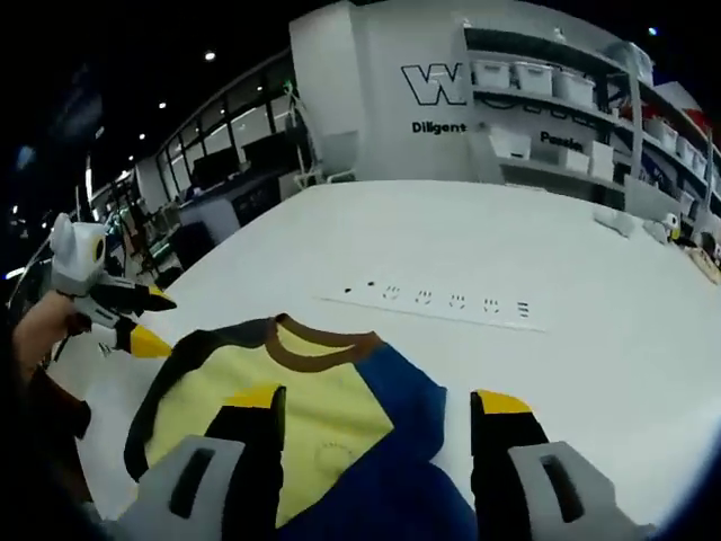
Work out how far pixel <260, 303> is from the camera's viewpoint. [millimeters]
Looks like 328 millimeters.
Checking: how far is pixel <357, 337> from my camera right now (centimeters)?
About 25.2 centimeters.
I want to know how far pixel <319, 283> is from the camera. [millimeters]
Approximately 349 millimeters.
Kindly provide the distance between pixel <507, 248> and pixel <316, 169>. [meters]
I get 2.155 meters.
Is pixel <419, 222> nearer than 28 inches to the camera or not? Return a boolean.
True
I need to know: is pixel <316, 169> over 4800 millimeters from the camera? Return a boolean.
False
